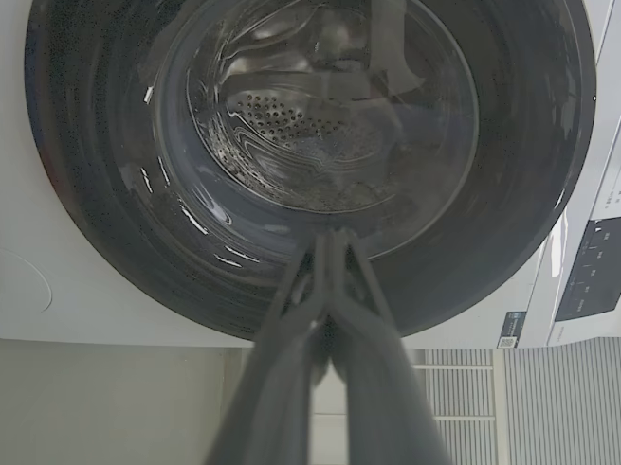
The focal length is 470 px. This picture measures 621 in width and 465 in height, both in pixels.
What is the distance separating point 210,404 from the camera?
5.483 ft

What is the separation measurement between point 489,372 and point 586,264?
1578 mm

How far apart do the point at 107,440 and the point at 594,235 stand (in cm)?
99.5

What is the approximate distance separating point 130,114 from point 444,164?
0.305m

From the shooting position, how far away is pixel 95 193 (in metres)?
0.460

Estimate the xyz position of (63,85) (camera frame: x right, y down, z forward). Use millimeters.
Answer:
(-212, -127, 409)

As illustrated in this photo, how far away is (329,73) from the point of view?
1.470 ft

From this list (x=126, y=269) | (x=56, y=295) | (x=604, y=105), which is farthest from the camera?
(x=56, y=295)

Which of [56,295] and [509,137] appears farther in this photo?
[56,295]

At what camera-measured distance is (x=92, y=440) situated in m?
0.953

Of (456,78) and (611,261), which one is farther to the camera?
(611,261)

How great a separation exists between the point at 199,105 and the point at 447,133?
0.256 meters

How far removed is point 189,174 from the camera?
0.505m

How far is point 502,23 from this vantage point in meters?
0.356

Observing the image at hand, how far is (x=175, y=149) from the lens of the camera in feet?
1.603

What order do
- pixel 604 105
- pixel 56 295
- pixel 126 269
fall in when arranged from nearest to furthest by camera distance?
pixel 604 105
pixel 126 269
pixel 56 295

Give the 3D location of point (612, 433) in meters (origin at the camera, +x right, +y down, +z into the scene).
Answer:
(1.257, 0.843, 1.853)

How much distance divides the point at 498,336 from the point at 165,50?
19.89 inches

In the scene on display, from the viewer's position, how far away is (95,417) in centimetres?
96.5

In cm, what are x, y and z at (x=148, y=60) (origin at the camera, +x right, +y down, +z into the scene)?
(-14.5, -15.4, 42.1)

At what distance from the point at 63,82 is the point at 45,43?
3.4cm

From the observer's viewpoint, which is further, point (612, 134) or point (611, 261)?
point (611, 261)

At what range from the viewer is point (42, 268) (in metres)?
0.578
